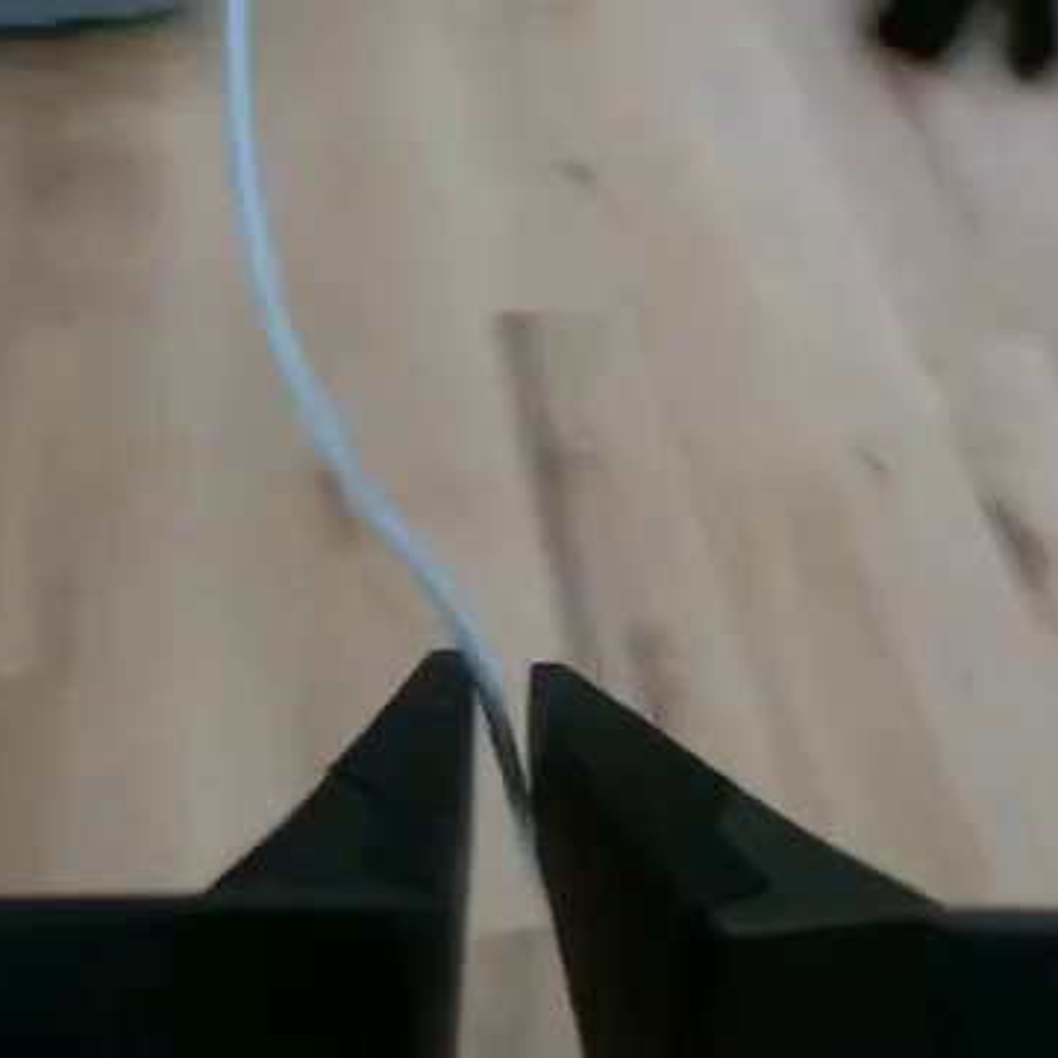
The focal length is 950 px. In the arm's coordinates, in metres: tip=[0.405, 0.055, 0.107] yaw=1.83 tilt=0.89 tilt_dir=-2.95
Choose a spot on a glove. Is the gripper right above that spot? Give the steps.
Glove: at (921, 42)
Where the gripper would land: (422, 876)
Gap right in the picture ~ 0.188 m
Gap up in the picture ~ 0.299 m
Picture right, in the arm's axes = (cos(yaw), sin(yaw)) = (cos(1.83), sin(1.83)) = (-0.256, 0.967)
Picture up, in the arm's axes = (-sin(yaw), cos(yaw)) = (-0.967, -0.256)
Move = gap right * picture right + gap up * picture up = 0.188 * (-0.256, 0.967) + 0.299 * (-0.967, -0.256) = (-0.337, 0.105) m
Goal = tip + move = (0.405, 0.055) + (-0.337, 0.105) = (0.068, 0.160) m
Length of the move = sqrt((-0.337)**2 + 0.105**2) = 0.353 m
Lined up (within 0.02 m)? 0.353 >= 0.02, so no
